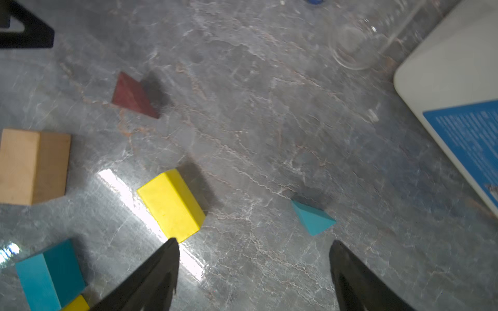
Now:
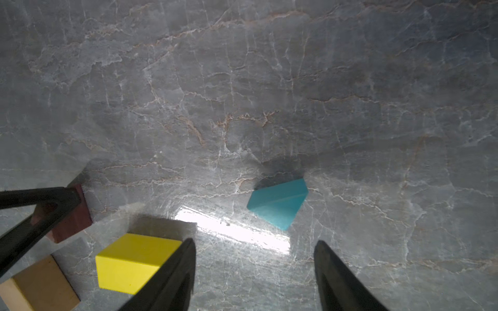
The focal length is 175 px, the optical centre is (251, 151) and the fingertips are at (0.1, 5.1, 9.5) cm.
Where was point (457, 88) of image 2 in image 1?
[413, 215]
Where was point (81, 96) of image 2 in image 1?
[216, 53]
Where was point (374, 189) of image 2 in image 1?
[354, 242]
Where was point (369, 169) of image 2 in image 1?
[357, 229]
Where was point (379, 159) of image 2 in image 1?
[365, 226]
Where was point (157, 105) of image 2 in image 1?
[266, 103]
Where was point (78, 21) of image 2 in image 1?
[252, 14]
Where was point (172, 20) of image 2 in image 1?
[310, 69]
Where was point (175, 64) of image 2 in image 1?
[295, 92]
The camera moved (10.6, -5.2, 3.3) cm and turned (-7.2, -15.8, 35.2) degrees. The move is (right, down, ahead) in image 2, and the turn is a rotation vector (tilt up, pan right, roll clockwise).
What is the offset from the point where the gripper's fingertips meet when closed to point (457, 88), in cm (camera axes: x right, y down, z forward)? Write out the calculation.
In image 1: (413, 215)
Lens distortion: small
With the camera's turn undone = (413, 215) rotated by (7.2, 15.8, -35.2) degrees = (540, 48)
Parallax in x = 540 - 457 = 83 px
Pixels from centre = 540 - 251 = 289 px
Depth = (focal length * move right - pixels from centre * move ahead) / parallax = (175 * 10.6 - 289 * 3.3) / 83 = (1855 - 953.7) / 83 = 901.3 / 83 = 10.9 cm
Right of the camera ~ 12.9 cm
Down from the camera ~ -3.6 cm
From the fingertips = (right, down, depth) - fingertips = (12.9, -3.6, 10.9) - (0.1, 5.1, 9.5) = (12.8, -8.7, 1.4) cm
Is that point where the fingertips would close? no
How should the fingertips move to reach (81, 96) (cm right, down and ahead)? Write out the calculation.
In image 1: (216, 53)
Lens distortion: small
With the camera's turn undone = (216, 53) rotated by (7.2, 15.8, -35.2) degrees = (204, 56)
Parallax in x = 204 - 81 = 123 px
Pixels from centre = 204 - 251 = -47 px
Depth = (focal length * move right - pixels from centre * move ahead) / parallax = (175 * 10.6 - (-47) * 3.3) / 123 = (1855 - (-155.1)) / 123 = 2010.1 / 123 = 16.3 cm
Right of the camera ~ -15.9 cm
Down from the camera ~ -4.8 cm
From the fingertips = (right, down, depth) - fingertips = (-15.9, -4.8, 16.3) - (0.1, 5.1, 9.5) = (-16.0, -9.9, 6.8) cm
Is that point where the fingertips would close? no
